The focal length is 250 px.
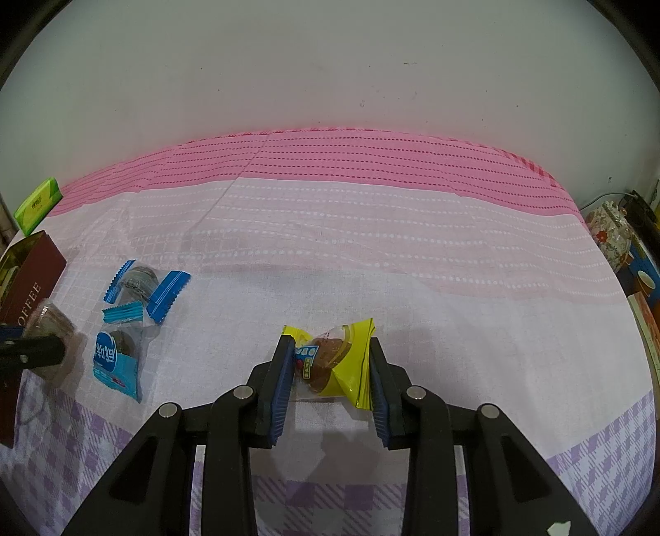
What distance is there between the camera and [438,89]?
0.26 metres

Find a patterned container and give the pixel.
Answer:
(611, 235)

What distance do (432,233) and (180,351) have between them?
19.4 cm

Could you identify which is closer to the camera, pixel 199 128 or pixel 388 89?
pixel 388 89

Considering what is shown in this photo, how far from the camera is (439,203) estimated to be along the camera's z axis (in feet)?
0.71

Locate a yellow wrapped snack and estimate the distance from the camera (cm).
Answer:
(334,359), 10.1 cm

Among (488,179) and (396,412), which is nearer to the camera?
(396,412)

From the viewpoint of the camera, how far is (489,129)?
0.947 feet

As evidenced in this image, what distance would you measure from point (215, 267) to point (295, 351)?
0.302ft

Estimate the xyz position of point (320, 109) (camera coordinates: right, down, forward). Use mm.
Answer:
(-9, -244, 305)

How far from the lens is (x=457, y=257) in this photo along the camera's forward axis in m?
0.17

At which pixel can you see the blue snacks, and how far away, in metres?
[142, 285], 0.135 metres

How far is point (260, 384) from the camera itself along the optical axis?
83mm

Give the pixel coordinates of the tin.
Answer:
(33, 285)

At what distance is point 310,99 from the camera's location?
0.964 feet

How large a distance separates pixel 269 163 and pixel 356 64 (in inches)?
7.56

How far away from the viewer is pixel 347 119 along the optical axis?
315 mm

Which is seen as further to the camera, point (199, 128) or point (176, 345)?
point (199, 128)

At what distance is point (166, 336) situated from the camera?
129 millimetres

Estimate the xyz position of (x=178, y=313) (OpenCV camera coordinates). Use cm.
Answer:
(-9.3, 2.1, 14.0)

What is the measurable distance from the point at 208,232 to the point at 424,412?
0.19m
